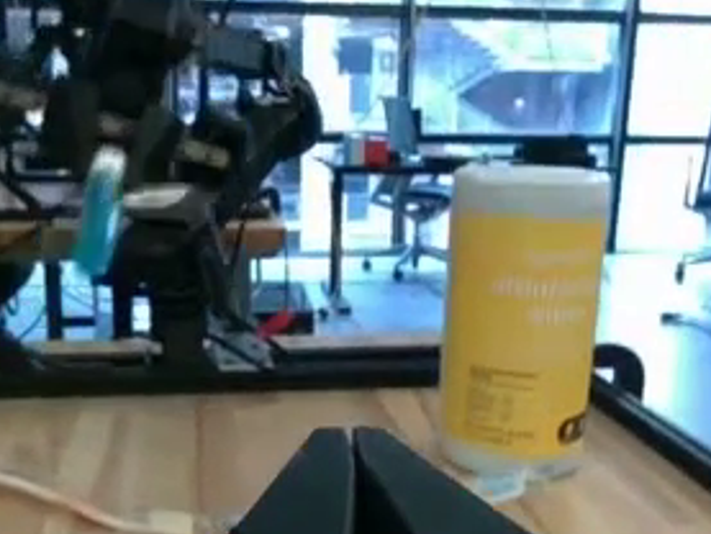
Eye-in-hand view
* **measured depth of the spot at pixel <155, 206>:** 1.9 ft
* **sensor-to-spot at pixel <437, 229> distance:** 15.6 ft
* **camera-to-spot at pixel <414, 111> distance:** 15.4 ft
